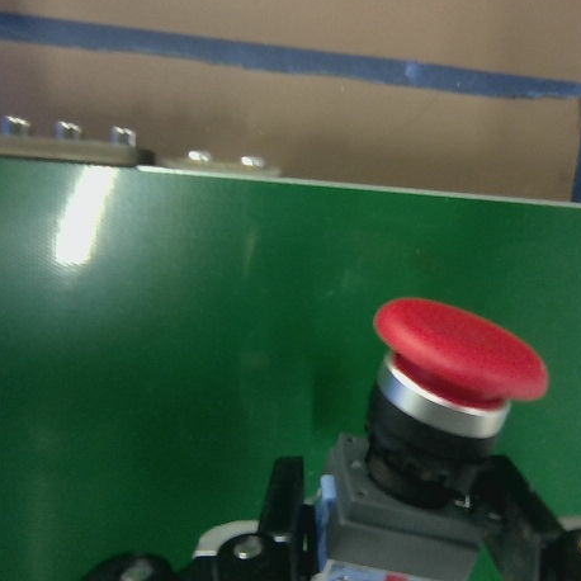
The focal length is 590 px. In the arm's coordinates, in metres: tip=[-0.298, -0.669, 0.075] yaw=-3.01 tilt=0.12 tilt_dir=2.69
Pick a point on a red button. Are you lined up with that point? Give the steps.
Red button: at (462, 358)
Spot straight below the gripper: (391, 489)
Error right in the image: about 0.015 m
Error up in the image: about 0.041 m
Image right, in the arm's axes = (cos(yaw), sin(yaw)) = (cos(-3.01), sin(-3.01)) = (-0.991, -0.131)
Image up, in the arm's axes = (-sin(yaw), cos(yaw)) = (0.131, -0.991)
Move = error right * image right + error up * image up = 0.015 * (-0.991, -0.131) + 0.041 * (0.131, -0.991) = (-0.009, -0.043) m
Goal = tip + move = (-0.298, -0.669) + (-0.009, -0.043) = (-0.307, -0.712) m
Length of the move = sqrt((-0.009)^2 + (-0.043)^2) = 0.044 m
Lined up (within 0.02 m)? 0.044 >= 0.02, so no
